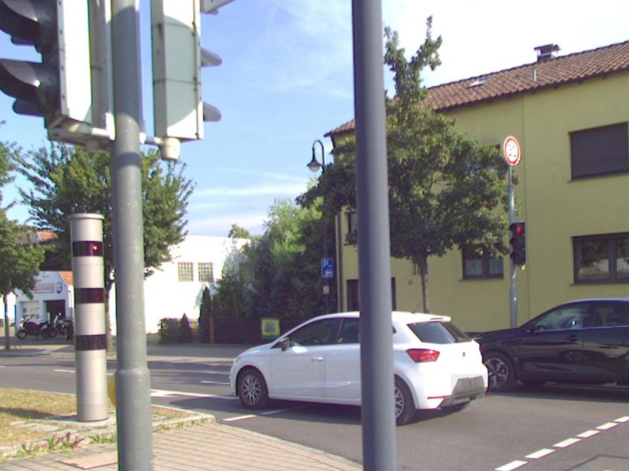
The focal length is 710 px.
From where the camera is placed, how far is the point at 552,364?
1172 centimetres

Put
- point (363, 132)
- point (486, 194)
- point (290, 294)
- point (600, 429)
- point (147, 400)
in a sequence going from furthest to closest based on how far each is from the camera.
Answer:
point (290, 294)
point (486, 194)
point (147, 400)
point (600, 429)
point (363, 132)

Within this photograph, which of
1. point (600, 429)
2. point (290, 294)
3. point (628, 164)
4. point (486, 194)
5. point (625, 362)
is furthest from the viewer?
point (290, 294)

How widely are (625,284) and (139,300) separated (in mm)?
17067

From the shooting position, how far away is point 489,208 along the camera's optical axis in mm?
16599

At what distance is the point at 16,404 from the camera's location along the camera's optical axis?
1083 cm

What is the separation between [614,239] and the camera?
61.1ft

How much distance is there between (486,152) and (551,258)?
4737 millimetres

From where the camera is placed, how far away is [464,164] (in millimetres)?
16487

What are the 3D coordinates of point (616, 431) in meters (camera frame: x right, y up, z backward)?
(3.56, -2.24, -8.22)

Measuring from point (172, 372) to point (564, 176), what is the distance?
1164 centimetres

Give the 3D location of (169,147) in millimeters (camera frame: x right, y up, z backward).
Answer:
(-770, 448, -3859)

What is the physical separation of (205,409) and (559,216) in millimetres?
12235

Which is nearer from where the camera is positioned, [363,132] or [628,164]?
[363,132]

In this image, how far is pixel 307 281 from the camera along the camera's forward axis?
2611cm

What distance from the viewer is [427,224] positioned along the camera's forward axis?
16.9 meters

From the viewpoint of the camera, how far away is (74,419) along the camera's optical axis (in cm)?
931

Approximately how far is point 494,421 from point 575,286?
10.9 meters

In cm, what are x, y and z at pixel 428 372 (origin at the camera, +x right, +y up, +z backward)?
(139, -163, -859)

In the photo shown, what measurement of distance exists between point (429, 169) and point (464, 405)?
9137 mm

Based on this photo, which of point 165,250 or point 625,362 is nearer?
point 625,362

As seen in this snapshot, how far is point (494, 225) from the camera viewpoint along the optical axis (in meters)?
15.7

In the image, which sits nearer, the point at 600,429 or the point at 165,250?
the point at 600,429
